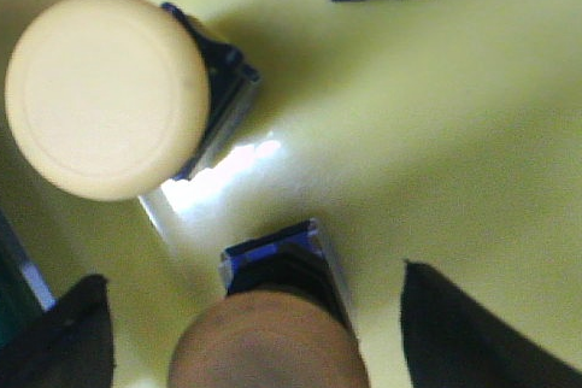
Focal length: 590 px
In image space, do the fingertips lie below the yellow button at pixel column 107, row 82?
Yes.
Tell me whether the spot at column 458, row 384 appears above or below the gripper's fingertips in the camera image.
The spot at column 458, row 384 appears below the gripper's fingertips in the camera image.
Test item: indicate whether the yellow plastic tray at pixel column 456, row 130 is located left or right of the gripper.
Right!
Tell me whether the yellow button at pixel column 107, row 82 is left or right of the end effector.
It's left for the yellow button at pixel column 107, row 82.
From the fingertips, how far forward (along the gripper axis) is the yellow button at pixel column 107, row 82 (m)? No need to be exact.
Around 0.01 metres to go.
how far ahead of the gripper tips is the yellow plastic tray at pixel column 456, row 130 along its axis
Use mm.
67 millimetres in the pointing direction.
